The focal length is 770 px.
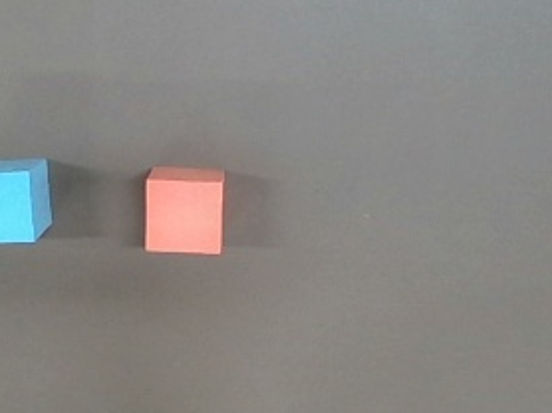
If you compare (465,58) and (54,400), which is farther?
(54,400)

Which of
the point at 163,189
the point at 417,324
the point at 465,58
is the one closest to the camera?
the point at 163,189

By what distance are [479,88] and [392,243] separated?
0.502 ft

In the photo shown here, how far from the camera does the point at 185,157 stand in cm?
66.6

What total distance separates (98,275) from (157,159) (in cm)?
11.9

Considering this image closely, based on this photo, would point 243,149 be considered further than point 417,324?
No

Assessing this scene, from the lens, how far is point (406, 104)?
26.13 inches

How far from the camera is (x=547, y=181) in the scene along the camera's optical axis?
0.685 metres

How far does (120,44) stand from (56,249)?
0.191 m

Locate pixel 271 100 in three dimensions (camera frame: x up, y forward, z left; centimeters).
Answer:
(9.1, 65.8, 0.5)

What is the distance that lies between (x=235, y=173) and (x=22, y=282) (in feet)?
0.714

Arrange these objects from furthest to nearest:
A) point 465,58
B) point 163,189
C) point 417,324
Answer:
point 417,324, point 465,58, point 163,189

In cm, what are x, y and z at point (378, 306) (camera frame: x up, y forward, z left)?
(-9.0, 70.6, -9.1)

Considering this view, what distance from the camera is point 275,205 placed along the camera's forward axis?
680 millimetres

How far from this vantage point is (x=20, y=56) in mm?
638

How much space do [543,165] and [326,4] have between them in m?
0.234

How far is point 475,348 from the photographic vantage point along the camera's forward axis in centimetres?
71.9

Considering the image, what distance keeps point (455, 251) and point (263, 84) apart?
227 millimetres

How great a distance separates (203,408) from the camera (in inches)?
28.44

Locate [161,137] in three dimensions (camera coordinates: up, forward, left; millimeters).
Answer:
(60, 661, 99)

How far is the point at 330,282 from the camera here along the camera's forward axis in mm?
699

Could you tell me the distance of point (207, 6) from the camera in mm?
637
